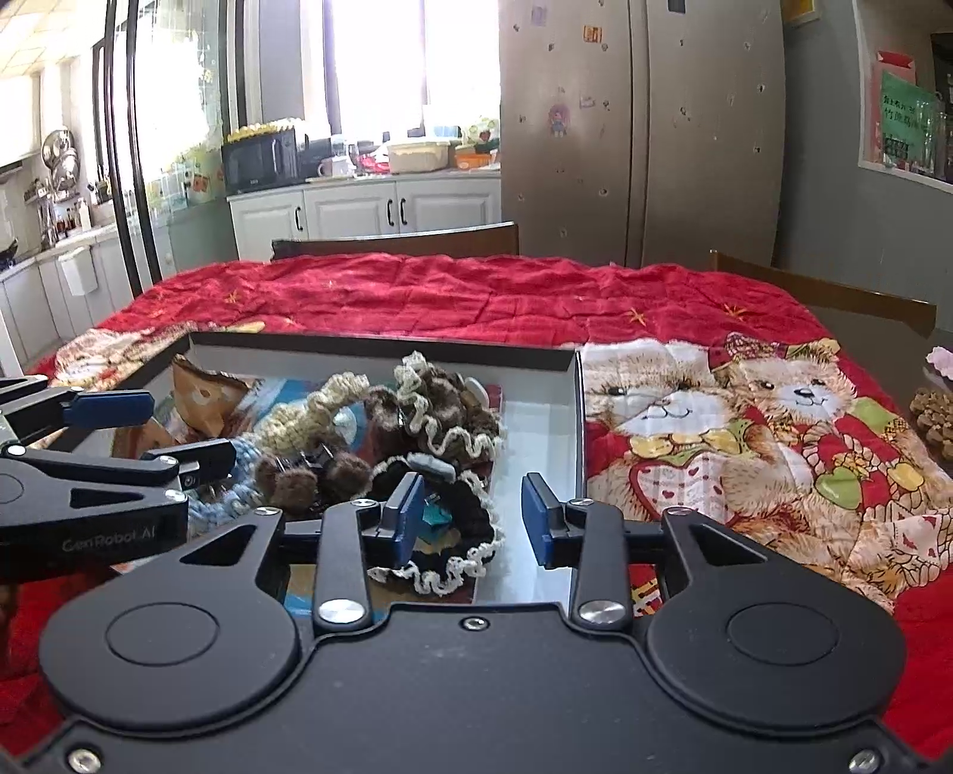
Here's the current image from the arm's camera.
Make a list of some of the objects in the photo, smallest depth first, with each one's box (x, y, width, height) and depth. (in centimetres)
- black hair scrunchie: [368, 460, 127, 121]; 18.5 cm
- brown hair scrunchie: [365, 352, 137, 118]; 22.2 cm
- shallow rectangular box: [50, 332, 535, 274]; 27.1 cm
- red bear-print quilt: [0, 254, 953, 502]; 28.6 cm
- wooden chair: [272, 222, 247, 39]; 70.3 cm
- silver refrigerator: [500, 0, 285, 269]; 110.6 cm
- plastic storage container: [388, 139, 62, 35]; 167.1 cm
- white kitchen cabinet: [397, 177, 105, 56]; 168.5 cm
- black microwave: [222, 128, 79, 67]; 171.1 cm
- white kitchen cabinet: [304, 180, 94, 60]; 174.2 cm
- white mug: [317, 156, 33, 21]; 177.9 cm
- white kitchen cabinet: [230, 189, 78, 74]; 184.8 cm
- white kitchen cabinet: [92, 238, 41, 74]; 186.7 cm

